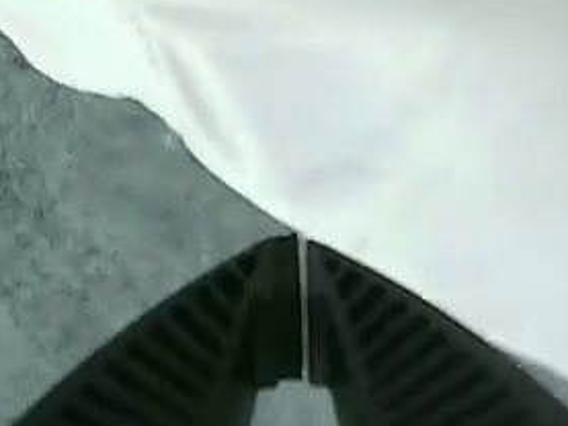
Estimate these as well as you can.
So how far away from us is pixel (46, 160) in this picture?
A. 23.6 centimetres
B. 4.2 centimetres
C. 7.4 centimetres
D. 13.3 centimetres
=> A
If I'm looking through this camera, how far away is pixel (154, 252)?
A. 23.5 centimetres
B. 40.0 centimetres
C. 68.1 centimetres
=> A
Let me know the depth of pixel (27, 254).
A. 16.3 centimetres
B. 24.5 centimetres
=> B
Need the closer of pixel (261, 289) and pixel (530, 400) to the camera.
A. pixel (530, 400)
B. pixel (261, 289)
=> A
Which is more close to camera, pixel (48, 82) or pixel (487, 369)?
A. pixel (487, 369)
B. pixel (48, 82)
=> A
